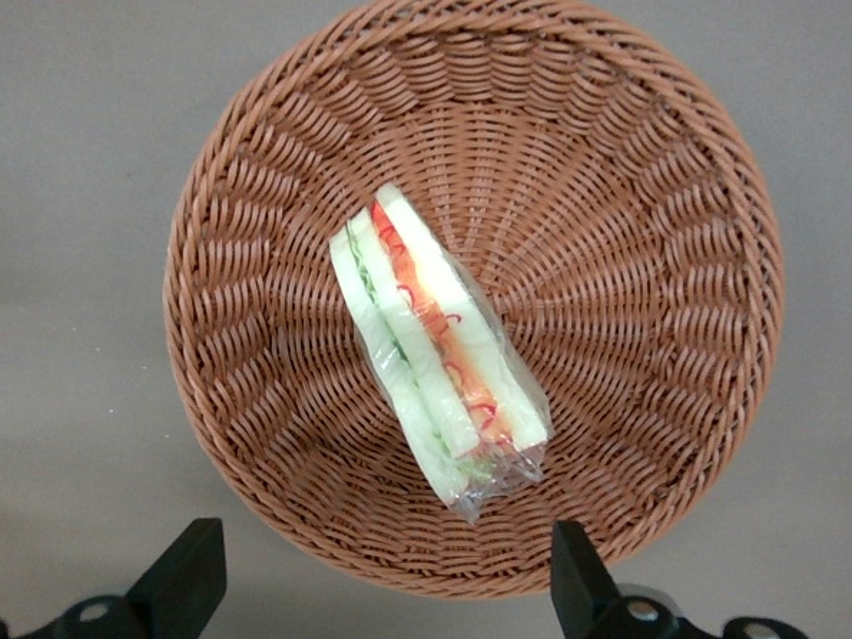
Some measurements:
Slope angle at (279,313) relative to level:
13°
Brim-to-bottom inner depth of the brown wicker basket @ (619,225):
5.1cm
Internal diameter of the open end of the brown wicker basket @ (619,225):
27.6cm
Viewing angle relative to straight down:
9°
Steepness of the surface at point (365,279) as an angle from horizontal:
45°
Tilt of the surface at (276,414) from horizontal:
63°
